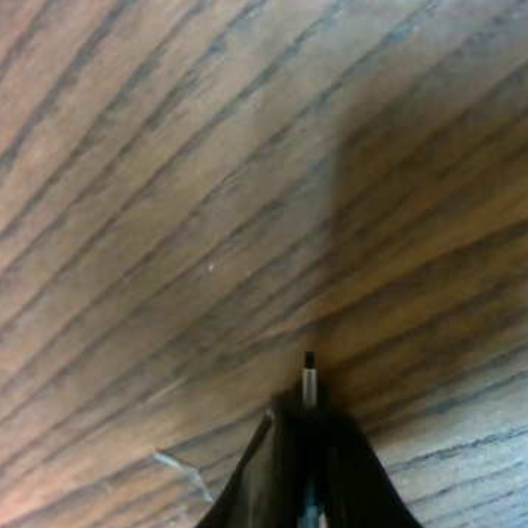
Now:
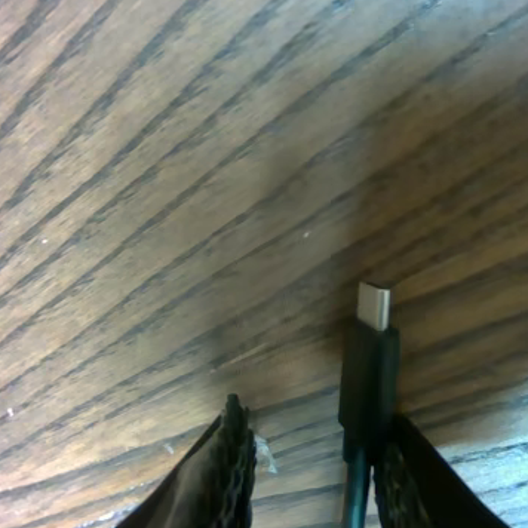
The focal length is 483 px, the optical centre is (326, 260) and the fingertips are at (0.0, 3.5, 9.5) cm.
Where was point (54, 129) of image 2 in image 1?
out of view
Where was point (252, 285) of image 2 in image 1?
[168, 319]
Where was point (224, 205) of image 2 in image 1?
[131, 245]
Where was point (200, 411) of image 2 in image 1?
[135, 446]
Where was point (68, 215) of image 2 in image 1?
out of view
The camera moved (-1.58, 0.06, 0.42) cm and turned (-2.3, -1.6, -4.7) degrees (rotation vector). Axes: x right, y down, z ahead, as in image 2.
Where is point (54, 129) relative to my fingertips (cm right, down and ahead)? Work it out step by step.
Same point in image 1: out of view, so can't triangulate
Depth by eye ≈ 9.4 cm
Right of the camera = (x - centre x) · depth / focal length = (54 - 326) · 9.4 / 483 = -5.3 cm
Down from the camera = (y - centre y) · depth / focal length = (129 - 260) · 9.4 / 483 = -2.5 cm
Offset = (right, down, depth) - fingertips = (-5.3, -2.5, 9.4) - (0.0, 3.5, 9.5) = (-5.3, -6.0, -0.1) cm
Would the fingertips close on that exact spot? no
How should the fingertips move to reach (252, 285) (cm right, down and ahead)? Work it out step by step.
Same point in image 1: (168, 319)
Lens distortion: small
Corrected for the turn = (168, 319) rotated by (2.3, 1.6, 4.7) degrees = (180, 287)
Disparity in x = 180 - 252 = -72 px
Pixels from centre = 180 - 326 = -146 px
Depth = (focal length · move right - pixels from centre · move ahead) / disparity = (483 · (-1.58) - (-146) · 0.42) / (-72) = (-763.14 - (-61.32)) / (-72) = -701.82 / (-72) = 9.7 cm
Right of the camera = (x - centre x) · depth / focal length = (252 - 326) · 9.7 / 483 = -1.5 cm
Down from the camera = (y - centre y) · depth / focal length = (285 - 260) · 9.7 / 483 = 0.5 cm
Offset = (right, down, depth) - fingertips = (-1.5, 0.5, 9.7) - (0.0, 3.5, 9.5) = (-1.5, -3.0, 0.2) cm
Would the fingertips close on that exact spot? no
